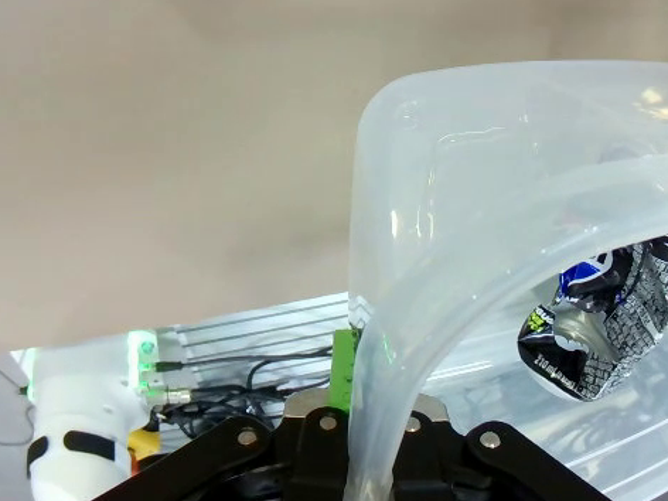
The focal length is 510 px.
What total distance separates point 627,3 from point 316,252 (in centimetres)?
32.2

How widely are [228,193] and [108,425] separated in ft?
1.034

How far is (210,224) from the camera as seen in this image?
37.2 cm

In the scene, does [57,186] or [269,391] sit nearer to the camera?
[57,186]

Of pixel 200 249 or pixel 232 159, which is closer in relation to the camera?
pixel 232 159

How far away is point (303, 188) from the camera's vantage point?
371 millimetres

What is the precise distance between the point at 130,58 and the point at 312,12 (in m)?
0.113

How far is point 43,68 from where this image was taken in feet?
0.867

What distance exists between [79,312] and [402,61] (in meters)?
0.325

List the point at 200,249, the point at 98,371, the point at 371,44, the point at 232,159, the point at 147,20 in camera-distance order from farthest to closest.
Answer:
the point at 98,371, the point at 200,249, the point at 232,159, the point at 371,44, the point at 147,20

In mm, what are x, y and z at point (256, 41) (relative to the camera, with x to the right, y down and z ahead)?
(-47, -126, 290)

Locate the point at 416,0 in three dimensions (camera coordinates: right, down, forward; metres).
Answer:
(0.052, -0.156, 0.293)

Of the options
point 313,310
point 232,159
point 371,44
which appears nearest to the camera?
point 371,44

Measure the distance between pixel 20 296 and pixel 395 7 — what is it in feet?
1.193

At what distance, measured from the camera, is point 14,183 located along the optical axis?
0.308m

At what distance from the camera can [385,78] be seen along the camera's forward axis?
32.3cm

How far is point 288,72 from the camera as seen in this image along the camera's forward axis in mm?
309

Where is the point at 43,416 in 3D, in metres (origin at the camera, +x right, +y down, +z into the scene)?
(-0.316, 0.182, 0.477)

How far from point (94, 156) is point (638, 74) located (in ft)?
1.370

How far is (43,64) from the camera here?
262 millimetres

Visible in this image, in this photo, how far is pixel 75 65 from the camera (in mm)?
270

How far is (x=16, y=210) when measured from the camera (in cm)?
32.1

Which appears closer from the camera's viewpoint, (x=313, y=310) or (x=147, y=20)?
(x=147, y=20)
